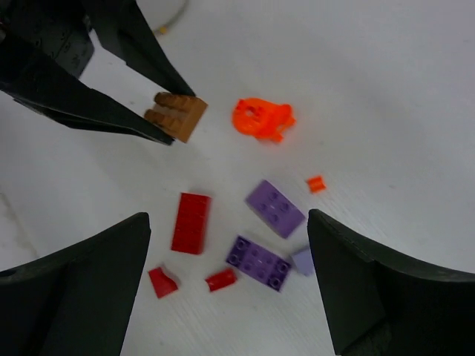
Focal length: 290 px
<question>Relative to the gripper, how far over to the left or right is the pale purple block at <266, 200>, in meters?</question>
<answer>0.034 meters right</answer>
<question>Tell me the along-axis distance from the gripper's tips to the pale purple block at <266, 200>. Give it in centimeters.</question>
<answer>9.9 centimeters</answer>
